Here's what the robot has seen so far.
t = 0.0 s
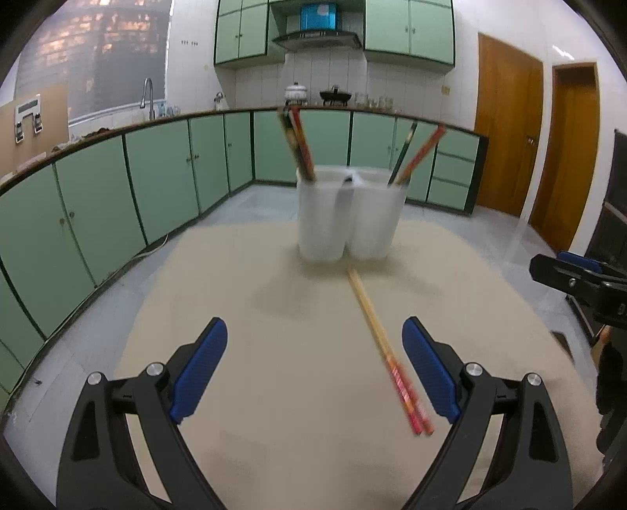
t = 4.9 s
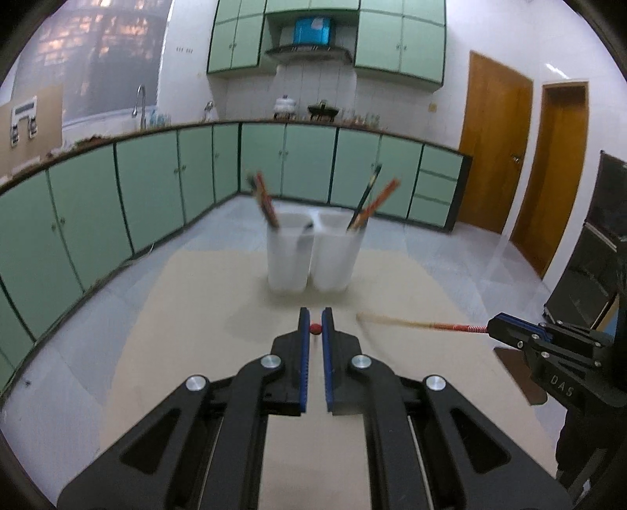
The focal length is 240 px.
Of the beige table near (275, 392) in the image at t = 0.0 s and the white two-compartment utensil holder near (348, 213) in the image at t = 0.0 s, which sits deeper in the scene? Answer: white two-compartment utensil holder
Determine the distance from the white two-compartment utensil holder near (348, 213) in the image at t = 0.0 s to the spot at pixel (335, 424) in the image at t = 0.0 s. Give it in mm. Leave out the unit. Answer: 243
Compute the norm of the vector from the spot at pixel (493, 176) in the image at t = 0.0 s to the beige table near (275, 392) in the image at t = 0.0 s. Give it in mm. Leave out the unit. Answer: 2884
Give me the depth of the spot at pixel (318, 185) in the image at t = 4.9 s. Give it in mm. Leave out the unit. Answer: 2119
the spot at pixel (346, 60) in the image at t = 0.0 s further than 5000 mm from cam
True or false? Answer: False
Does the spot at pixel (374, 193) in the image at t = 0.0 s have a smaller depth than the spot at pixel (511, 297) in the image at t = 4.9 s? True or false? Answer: True
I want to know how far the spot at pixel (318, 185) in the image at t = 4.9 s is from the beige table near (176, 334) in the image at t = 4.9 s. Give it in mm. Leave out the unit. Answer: 1991
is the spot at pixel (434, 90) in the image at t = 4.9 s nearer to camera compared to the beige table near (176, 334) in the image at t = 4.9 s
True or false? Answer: False
